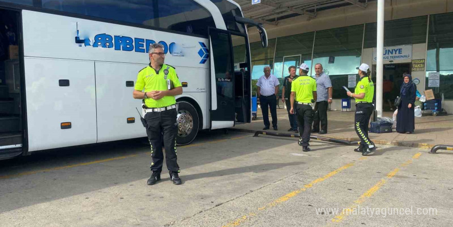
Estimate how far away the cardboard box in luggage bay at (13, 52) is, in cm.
593.4
